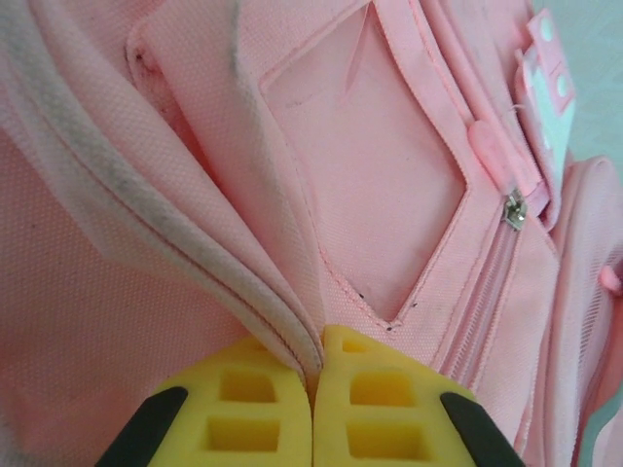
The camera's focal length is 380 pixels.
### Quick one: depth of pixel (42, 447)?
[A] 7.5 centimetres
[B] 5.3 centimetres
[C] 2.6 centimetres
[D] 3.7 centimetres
[A] 7.5 centimetres

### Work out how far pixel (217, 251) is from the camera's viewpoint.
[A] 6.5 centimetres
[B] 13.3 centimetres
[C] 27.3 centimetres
[A] 6.5 centimetres

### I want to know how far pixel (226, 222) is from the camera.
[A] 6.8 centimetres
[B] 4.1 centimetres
[A] 6.8 centimetres

